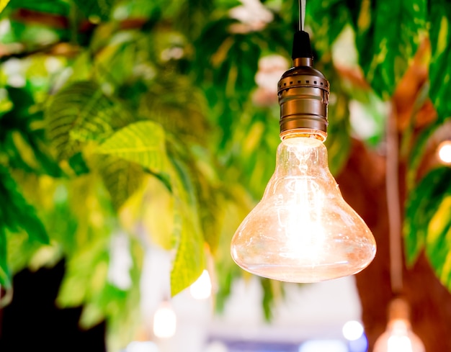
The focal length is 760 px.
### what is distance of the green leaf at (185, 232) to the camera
0.59 m.

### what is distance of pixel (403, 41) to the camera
0.65 m.

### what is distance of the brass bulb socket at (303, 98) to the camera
0.56 m.

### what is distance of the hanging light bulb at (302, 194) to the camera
0.61 m.

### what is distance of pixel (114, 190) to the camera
0.70 m.

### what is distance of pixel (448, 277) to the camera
0.72 m.

